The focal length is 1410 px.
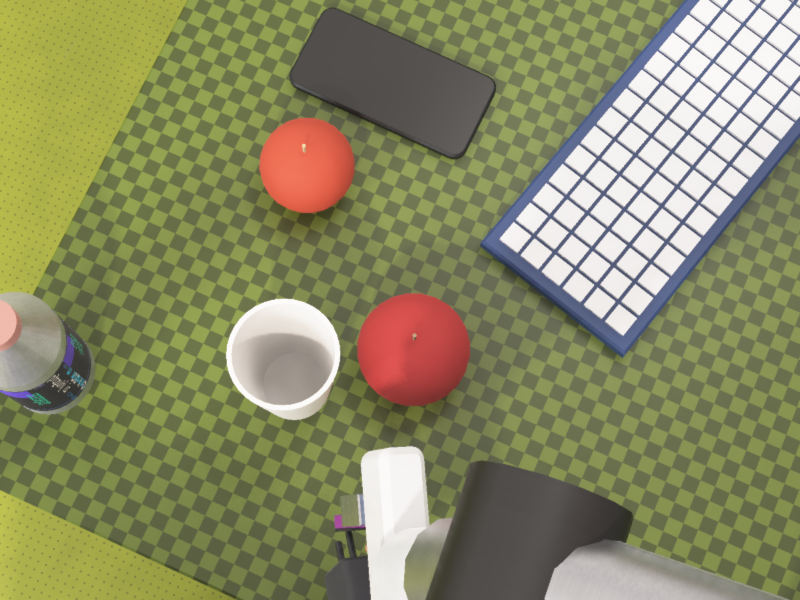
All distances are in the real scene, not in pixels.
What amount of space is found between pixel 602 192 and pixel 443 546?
0.411 m

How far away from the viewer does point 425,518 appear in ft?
2.630

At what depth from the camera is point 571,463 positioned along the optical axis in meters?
0.990

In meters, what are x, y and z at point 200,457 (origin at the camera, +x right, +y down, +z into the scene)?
(-0.140, 0.110, 0.990)

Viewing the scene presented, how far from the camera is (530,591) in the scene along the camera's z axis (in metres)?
0.640

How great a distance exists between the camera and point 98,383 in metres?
1.002

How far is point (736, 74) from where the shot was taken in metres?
1.045

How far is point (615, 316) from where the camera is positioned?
99.8 centimetres

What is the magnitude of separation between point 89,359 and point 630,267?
0.387 metres

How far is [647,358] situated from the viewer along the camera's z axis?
39.69 inches

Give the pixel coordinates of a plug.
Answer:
(348, 574)

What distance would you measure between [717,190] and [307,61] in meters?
0.315

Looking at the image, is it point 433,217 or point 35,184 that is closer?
point 433,217

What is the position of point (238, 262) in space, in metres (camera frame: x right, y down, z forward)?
(-0.117, -0.027, 1.023)

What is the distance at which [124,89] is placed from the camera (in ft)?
6.307

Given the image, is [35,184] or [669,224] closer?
[669,224]

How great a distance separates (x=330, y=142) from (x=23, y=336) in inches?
9.94

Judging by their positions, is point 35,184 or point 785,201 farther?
point 35,184

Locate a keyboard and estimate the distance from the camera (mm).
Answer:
[659,166], 1028 mm
